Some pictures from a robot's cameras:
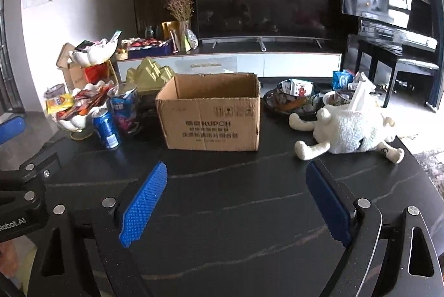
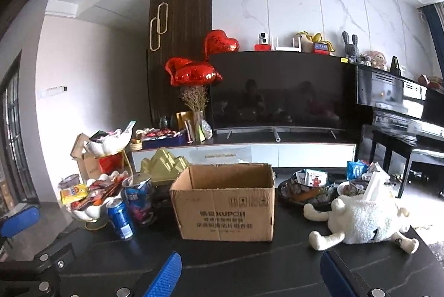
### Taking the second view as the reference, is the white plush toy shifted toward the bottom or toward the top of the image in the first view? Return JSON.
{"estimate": "toward the top"}

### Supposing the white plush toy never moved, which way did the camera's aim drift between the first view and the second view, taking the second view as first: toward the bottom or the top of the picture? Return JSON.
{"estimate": "the bottom"}

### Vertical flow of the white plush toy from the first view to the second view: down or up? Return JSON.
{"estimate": "down"}

